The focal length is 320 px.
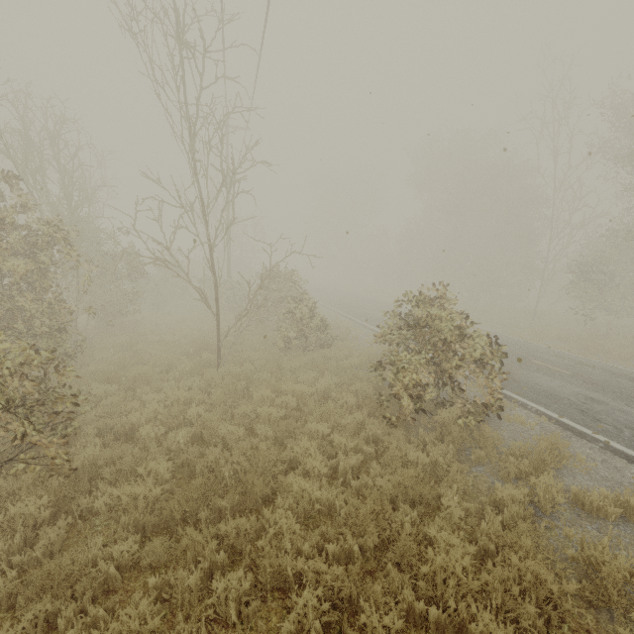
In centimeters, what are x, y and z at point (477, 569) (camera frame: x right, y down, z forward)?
(218, 341, 429)

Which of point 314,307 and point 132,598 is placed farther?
point 314,307

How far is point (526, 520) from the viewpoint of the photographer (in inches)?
190

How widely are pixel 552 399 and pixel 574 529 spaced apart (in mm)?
5216

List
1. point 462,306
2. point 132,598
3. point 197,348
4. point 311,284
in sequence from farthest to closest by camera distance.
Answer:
point 311,284
point 462,306
point 197,348
point 132,598

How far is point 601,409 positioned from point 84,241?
651 inches

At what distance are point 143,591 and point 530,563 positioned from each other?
455cm

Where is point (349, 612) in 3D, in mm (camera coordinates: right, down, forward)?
(372, 3420, 3666)

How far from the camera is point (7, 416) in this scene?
4.98m

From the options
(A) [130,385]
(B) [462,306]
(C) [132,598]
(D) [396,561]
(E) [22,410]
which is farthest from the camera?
(B) [462,306]

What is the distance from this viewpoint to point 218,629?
3430 millimetres

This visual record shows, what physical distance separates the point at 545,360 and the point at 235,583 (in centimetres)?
1391

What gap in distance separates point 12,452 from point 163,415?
8.08ft

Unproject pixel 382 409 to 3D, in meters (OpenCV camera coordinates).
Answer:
(1.65, 2.32, 7.94)

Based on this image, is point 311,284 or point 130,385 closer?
point 130,385

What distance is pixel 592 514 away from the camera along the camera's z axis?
5.11m

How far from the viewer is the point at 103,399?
24.7 ft

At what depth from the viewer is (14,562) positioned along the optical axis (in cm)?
385

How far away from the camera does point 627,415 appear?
27.0 ft

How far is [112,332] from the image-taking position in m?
13.9

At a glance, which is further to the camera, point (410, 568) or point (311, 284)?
point (311, 284)

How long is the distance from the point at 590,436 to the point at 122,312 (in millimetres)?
16420

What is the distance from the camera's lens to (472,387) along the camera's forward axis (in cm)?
1005
